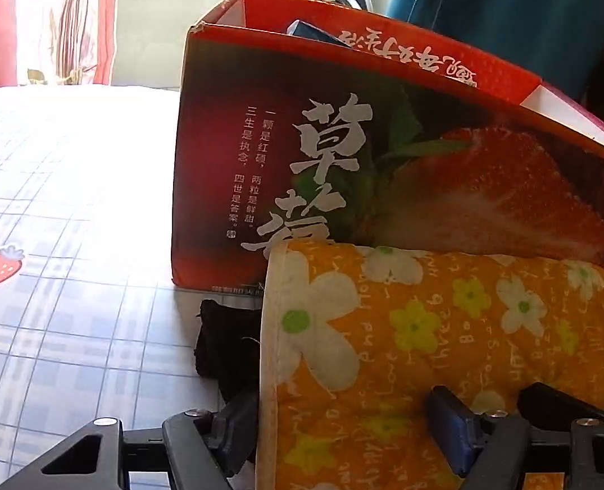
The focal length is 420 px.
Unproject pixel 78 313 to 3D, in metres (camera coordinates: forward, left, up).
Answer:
(0.185, 0.112, -0.030)

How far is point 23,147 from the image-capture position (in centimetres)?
29.3

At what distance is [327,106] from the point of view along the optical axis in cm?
15.5

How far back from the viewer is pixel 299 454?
0.127 meters

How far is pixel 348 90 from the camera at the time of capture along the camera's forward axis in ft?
0.494

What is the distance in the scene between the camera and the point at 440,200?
0.184 m

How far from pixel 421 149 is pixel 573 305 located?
114 millimetres

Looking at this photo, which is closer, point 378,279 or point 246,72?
point 246,72

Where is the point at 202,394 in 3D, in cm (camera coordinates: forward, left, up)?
(16.8, 4.4, -6.3)

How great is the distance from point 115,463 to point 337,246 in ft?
0.439

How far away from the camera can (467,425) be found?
3.77 inches

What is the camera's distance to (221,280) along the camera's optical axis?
20.9 cm

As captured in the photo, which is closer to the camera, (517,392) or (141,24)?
(517,392)

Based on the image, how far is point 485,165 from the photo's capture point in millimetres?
172

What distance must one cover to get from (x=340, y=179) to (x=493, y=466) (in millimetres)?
131

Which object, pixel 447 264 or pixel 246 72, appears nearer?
pixel 246 72

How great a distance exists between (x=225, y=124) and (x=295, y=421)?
0.368ft

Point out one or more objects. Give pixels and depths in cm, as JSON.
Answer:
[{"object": "checked tablecloth", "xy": [44, 232], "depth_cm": 22.3}, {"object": "black cloth", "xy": [224, 333], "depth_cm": 17.0}, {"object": "red strawberry box", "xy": [466, 198], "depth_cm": 18.4}, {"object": "orange oven mitt", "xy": [437, 321], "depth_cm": 16.3}]
